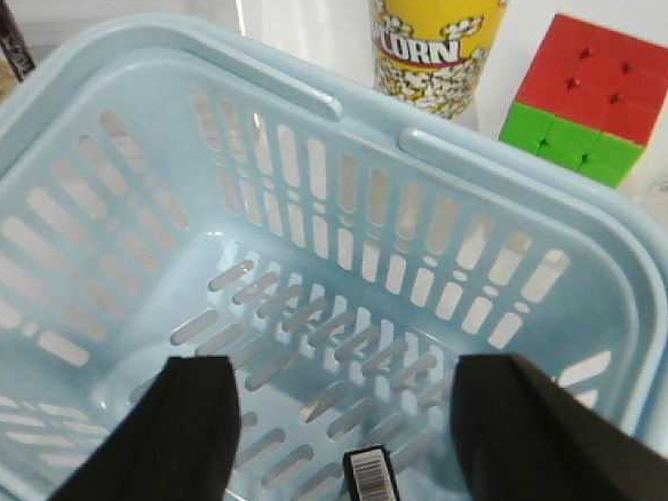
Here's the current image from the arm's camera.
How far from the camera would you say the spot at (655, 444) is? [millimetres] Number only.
201
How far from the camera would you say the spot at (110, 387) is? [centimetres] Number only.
38.8
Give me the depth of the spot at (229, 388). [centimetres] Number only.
10.6
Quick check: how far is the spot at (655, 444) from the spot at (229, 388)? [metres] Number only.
0.168
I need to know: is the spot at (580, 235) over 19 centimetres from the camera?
yep
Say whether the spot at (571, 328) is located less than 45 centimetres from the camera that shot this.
yep
